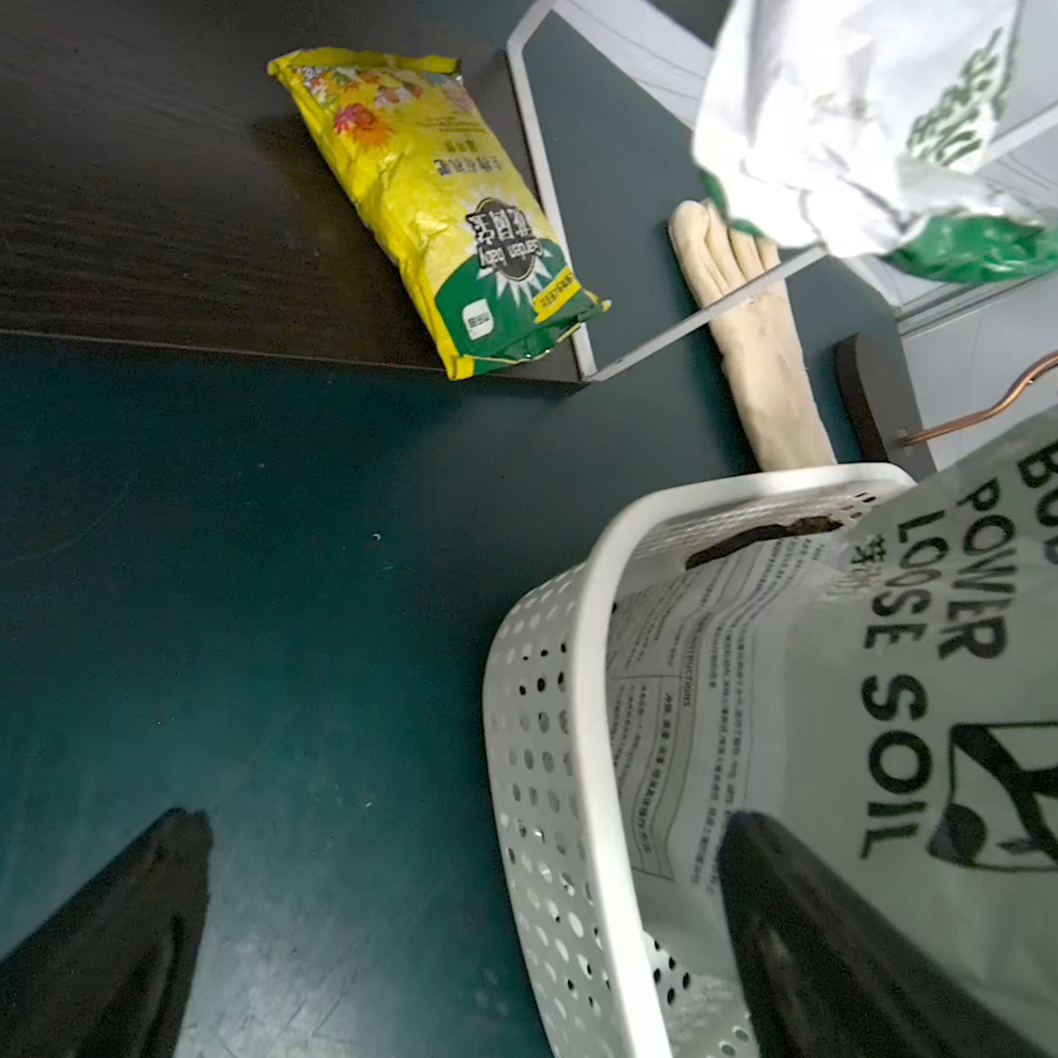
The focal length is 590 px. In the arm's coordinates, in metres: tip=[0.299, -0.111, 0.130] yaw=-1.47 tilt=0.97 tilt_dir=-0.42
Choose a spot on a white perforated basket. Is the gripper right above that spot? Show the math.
White perforated basket: at (547, 696)
Going straight down, the gripper lands at: (248, 792)
Error right in the picture ~ 0.071 m
Error up in the picture ~ 0.027 m
Picture right, in the arm's axes = (cos(yaw), sin(yaw)) = (cos(-1.47), sin(-1.47)) = (0.101, -0.995)
Picture up, in the arm's axes = (-sin(yaw), cos(yaw)) = (0.995, 0.101)
Move = error right * picture right + error up * picture up = 0.071 * (0.101, -0.995) + 0.027 * (0.995, 0.101) = (0.034, -0.068) m
Target = tip + move = (0.299, -0.111) + (0.034, -0.068) = (0.333, -0.179) m
Distance to move = sqrt(0.034**2 + (-0.068)**2) = 0.076 m
Lined up (within 0.02 m)? 0.076 >= 0.02, so no
